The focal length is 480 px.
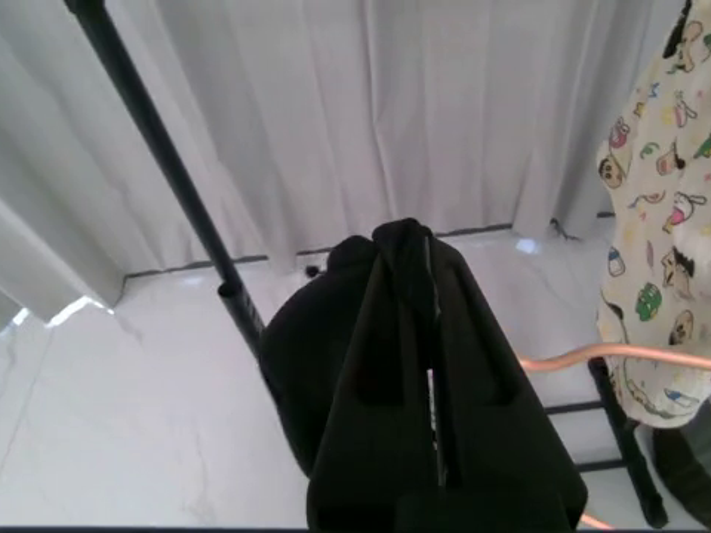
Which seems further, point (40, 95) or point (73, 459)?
point (73, 459)

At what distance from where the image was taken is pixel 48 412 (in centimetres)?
135.2

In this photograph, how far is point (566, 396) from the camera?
1.212 metres

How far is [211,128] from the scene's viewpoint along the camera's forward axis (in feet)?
3.865

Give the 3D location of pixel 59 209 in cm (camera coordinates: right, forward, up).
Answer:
(-79.4, 132.2, 15.4)

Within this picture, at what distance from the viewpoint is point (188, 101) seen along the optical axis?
44.17 inches

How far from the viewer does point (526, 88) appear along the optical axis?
48.58 inches

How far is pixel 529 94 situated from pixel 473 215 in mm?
422

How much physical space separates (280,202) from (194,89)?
1.359 ft

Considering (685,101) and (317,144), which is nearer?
(685,101)

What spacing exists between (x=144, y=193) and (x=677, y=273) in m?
1.303

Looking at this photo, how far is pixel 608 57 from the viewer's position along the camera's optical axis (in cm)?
110.6

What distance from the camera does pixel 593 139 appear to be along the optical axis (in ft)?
4.119

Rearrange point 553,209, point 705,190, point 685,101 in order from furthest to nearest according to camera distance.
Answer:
point 553,209, point 685,101, point 705,190

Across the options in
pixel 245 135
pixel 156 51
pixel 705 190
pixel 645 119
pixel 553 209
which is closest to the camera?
pixel 705 190

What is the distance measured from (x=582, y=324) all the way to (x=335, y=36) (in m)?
1.000

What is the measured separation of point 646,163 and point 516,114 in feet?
2.505

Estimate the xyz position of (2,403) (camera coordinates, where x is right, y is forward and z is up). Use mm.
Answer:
(-994, 1384, -387)

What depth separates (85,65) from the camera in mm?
1061

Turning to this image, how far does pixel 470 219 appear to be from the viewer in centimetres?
155.4

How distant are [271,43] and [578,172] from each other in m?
0.903

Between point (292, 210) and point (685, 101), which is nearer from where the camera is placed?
point (685, 101)

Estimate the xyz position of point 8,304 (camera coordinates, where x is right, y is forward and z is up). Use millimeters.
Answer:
(-1076, 1525, -117)
